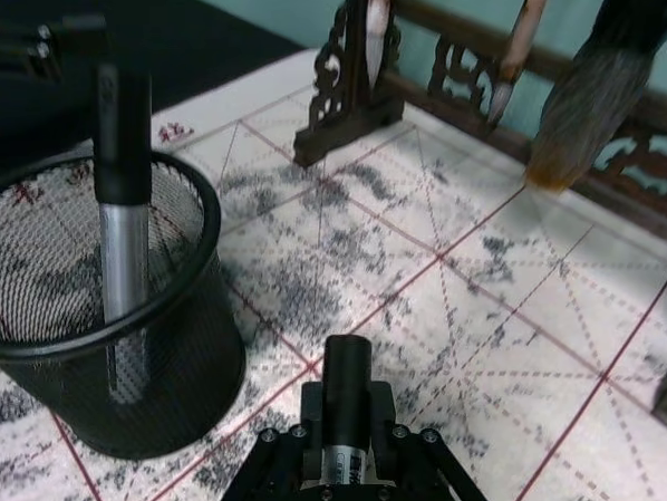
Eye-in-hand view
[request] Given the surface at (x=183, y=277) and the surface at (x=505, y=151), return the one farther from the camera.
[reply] surface at (x=505, y=151)
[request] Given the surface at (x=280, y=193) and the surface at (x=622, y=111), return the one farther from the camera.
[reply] surface at (x=280, y=193)
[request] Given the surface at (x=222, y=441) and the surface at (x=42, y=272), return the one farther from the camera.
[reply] surface at (x=42, y=272)
